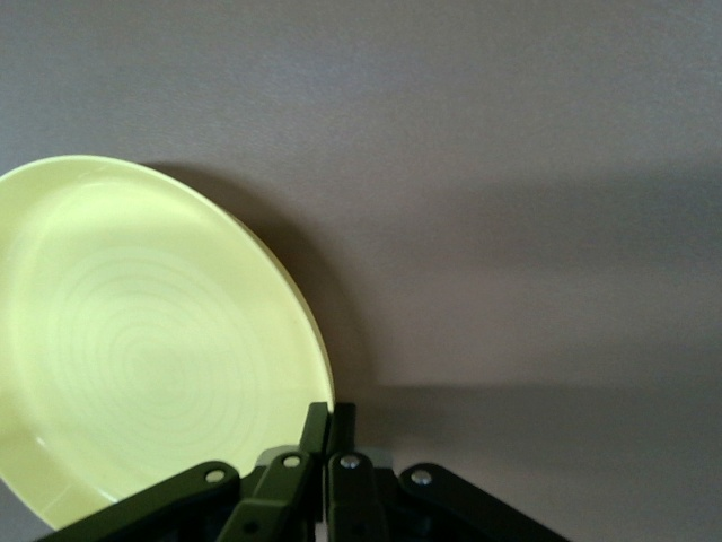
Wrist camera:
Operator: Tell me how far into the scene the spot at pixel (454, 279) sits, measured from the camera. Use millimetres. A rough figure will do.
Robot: approx. 154 millimeters
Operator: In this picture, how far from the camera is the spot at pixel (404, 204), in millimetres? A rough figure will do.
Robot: approx. 151 millimeters
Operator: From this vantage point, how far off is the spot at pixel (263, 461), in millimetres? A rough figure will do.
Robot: approx. 133 millimeters
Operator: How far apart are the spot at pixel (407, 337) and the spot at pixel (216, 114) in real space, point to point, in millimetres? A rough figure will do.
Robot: approx. 107 millimeters
